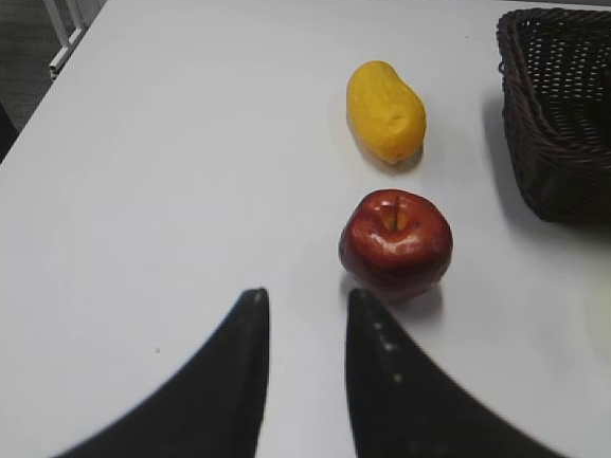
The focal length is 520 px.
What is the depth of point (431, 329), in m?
0.35
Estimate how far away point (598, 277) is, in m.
0.38
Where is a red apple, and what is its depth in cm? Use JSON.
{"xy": [396, 243], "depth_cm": 31.9}
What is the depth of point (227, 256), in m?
0.39
